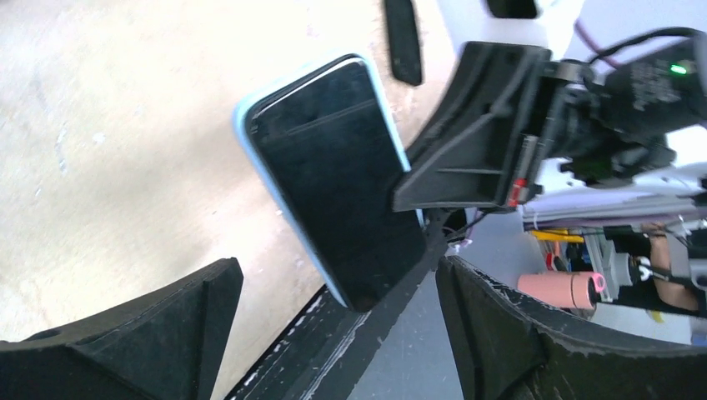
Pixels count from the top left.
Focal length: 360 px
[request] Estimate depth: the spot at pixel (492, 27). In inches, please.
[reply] Measured from the camera, the spot at pixel (492, 27) is 9.5 inches away.
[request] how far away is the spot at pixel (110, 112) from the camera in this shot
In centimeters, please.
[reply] The z-distance from the camera to the spot at pixel (110, 112) is 27.0 centimeters.
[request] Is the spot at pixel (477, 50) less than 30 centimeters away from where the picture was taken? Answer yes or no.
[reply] yes
